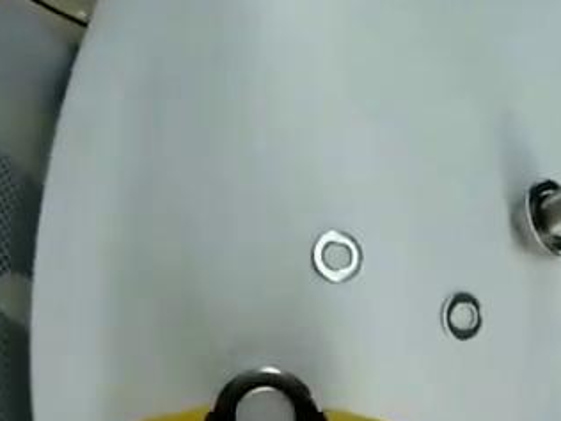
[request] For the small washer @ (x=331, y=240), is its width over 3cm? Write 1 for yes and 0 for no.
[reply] 0
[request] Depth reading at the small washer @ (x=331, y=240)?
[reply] 14.1cm.
